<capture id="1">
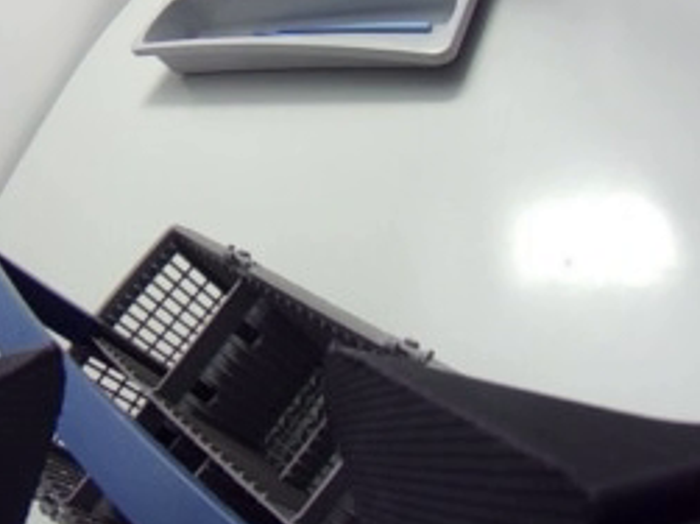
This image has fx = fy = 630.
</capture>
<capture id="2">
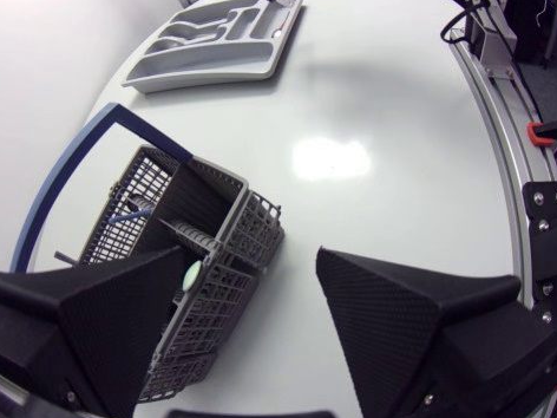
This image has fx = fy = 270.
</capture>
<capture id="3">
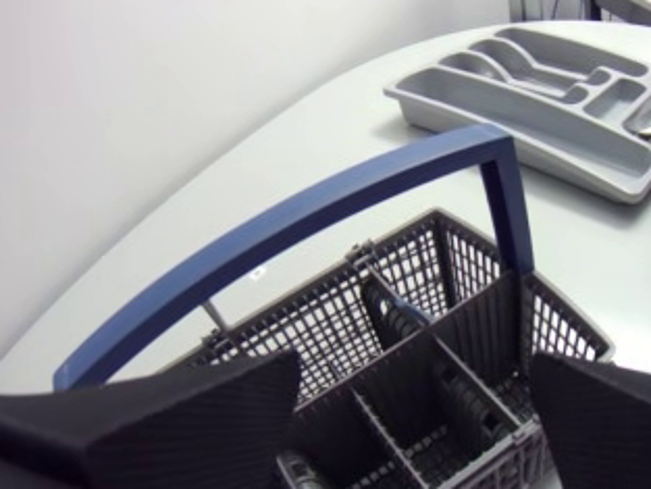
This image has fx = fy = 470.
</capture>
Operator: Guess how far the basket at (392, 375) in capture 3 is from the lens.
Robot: Estimated at 234 millimeters.
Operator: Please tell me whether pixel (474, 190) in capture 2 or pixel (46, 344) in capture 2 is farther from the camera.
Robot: Pixel (474, 190) in capture 2 lies farther out.
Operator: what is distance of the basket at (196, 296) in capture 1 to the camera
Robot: Roughly 363 millimeters from the viewpoint.
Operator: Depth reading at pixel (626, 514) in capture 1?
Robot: That's 46 millimeters.
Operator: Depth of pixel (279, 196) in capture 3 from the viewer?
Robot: 578 millimeters from the camera.
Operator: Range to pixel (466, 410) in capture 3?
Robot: 220 millimeters or so.
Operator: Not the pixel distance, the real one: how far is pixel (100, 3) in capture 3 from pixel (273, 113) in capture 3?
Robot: Somewhere around 359 millimeters.
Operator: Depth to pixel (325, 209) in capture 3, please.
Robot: It's 158 millimeters away.
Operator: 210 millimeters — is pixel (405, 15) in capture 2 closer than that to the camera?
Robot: No.
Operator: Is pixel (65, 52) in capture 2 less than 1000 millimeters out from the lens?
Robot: Yes.
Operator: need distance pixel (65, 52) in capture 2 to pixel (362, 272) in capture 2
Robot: It's about 875 millimeters.
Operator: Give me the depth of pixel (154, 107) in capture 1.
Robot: It's 631 millimeters away.
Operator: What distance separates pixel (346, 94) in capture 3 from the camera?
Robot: The camera is 748 millimeters from pixel (346, 94) in capture 3.
